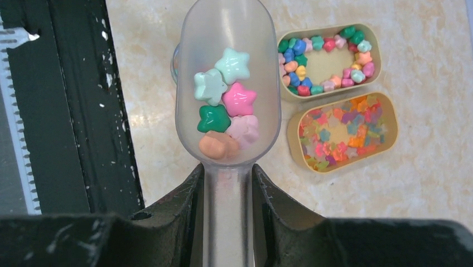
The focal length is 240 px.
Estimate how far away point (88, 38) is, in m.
0.319
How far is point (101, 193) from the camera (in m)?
0.320
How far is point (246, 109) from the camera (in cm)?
12.0
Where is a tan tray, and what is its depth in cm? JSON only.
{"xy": [388, 115], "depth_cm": 41.1}
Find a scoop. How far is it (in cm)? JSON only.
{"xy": [225, 23], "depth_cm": 12.5}
